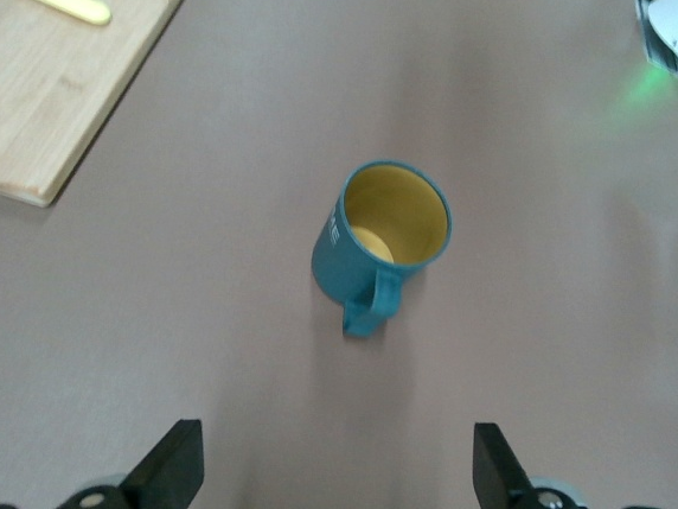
Question: closer to camera: the handle near (363, 318) or the cup?
Answer: The handle.

Question: Would you mind estimating how wide the cup is? No need to be exact.
Answer: 7 cm wide.

Question: What length does the cup have? No need to be exact.
Answer: Roughly 12 cm at its longest.

